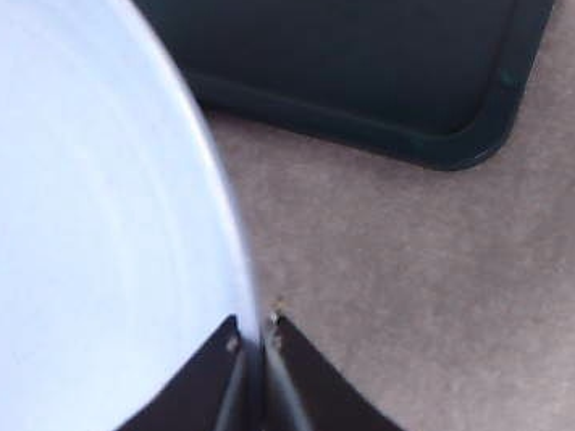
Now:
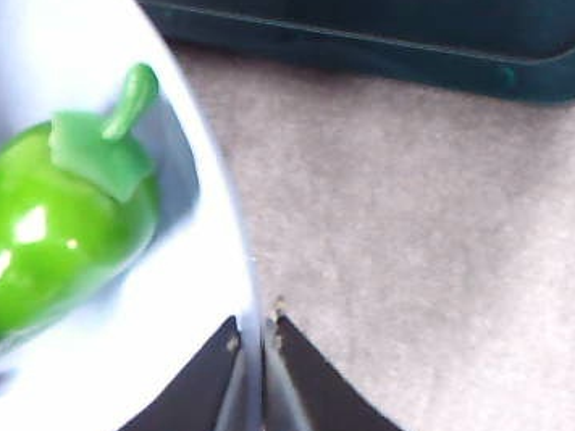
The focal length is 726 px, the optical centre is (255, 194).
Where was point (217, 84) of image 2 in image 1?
[212, 133]
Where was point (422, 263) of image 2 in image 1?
[346, 270]
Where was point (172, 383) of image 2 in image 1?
on the gripper
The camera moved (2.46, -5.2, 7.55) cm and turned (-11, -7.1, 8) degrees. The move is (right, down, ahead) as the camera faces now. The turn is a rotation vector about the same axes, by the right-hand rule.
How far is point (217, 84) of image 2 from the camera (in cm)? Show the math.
In image 1: (212, 133)
Lens distortion: small
Corrected for the turn = (212, 133) rotated by (11, 7.1, -8) degrees = (284, -11)
Disparity in y = -11 - 84 = -95 px
Pixels from centre = -11 - 194 = -205 px
Depth = (focal length * move down - pixels from centre * move ahead) / disparity = (726 * (-5.2) - (-205) * 7.55) / (-95) = (-3775.2 - (-1547.75)) / (-95) = -2227.45 / (-95) = 23.4 cm
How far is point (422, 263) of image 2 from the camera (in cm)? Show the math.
In image 1: (346, 270)
Lens distortion: small
Corrected for the turn = (346, 270) rotated by (11, 7.1, -8) degrees = (439, 110)
Disparity in y = 110 - 263 = -153 px
Pixels from centre = 110 - 194 = -84 px
Depth = (focal length * move down - pixels from centre * move ahead) / disparity = (726 * (-5.2) - (-84) * 7.55) / (-153) = (-3775.2 - (-634.2)) / (-153) = -3141 / (-153) = 20.5 cm
